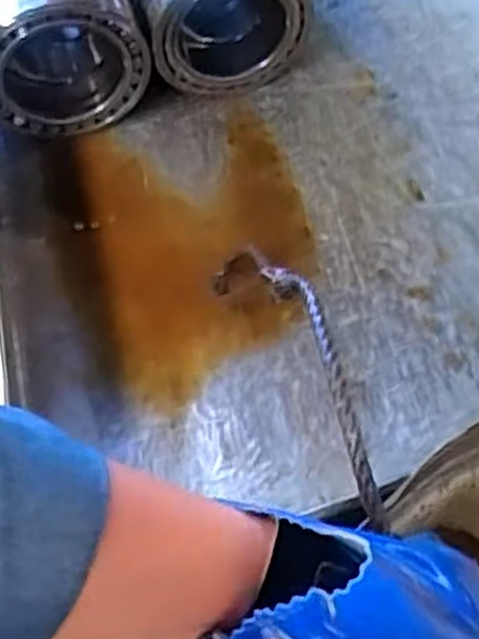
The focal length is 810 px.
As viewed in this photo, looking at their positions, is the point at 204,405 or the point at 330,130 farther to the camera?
the point at 330,130

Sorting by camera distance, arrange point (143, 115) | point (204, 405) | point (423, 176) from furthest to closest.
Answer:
1. point (143, 115)
2. point (423, 176)
3. point (204, 405)

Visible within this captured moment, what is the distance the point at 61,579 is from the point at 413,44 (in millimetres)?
816

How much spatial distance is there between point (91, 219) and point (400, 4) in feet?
1.57

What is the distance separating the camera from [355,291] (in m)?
0.80

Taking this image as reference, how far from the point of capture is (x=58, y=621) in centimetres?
31.9

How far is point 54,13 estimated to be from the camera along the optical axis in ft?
2.59

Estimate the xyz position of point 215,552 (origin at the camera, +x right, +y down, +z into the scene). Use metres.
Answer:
(-0.009, 0.092, 0.339)

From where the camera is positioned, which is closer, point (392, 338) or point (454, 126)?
point (392, 338)

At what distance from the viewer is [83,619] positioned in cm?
33.1

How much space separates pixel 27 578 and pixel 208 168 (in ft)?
2.07

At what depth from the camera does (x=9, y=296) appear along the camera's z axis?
2.760 feet

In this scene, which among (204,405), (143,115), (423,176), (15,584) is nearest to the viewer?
(15,584)

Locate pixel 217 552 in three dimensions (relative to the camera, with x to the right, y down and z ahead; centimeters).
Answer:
(-0.8, 9.2, 33.9)

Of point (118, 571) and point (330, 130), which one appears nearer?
point (118, 571)

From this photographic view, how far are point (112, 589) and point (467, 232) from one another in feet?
1.94

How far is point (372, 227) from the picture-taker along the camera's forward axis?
2.745ft

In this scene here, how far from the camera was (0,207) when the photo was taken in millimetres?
871

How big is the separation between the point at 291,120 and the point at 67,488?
689 millimetres

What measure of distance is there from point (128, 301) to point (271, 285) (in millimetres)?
311

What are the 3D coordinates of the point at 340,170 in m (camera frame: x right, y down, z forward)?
(0.112, -0.164, 0.874)

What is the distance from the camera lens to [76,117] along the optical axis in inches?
35.78

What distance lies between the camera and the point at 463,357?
747 mm
